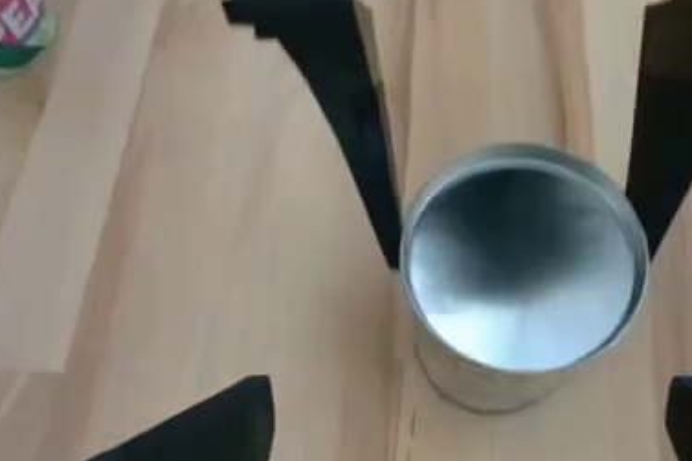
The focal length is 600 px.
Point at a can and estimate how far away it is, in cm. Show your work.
Location: (524, 276)
Endpoints: (417, 321), (633, 213)
Apparent size = sqrt((633 - 417)**2 + (321 - 213)**2) = 241 px
Physical size ~ 6.7 cm
Distance from the camera = focal length * physical size / apparent size = 600 * 6.7 / 241 = 16.7 cm
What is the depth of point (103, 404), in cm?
24.7
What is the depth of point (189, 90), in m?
0.31
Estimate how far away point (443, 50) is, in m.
0.32
